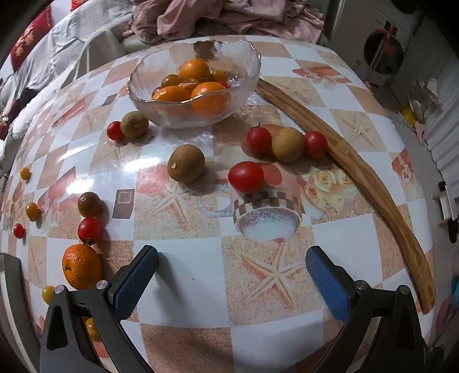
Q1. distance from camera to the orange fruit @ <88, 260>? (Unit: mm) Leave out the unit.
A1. 87

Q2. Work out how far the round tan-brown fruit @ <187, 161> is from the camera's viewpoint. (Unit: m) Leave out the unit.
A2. 0.112

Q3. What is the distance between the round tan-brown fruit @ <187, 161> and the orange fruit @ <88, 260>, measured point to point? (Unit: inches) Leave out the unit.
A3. 4.0

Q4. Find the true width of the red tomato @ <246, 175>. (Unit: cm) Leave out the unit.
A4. 2.3

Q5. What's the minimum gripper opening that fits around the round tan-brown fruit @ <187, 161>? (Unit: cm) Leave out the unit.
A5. 2.4

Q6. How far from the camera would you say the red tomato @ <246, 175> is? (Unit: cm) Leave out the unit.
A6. 11.2

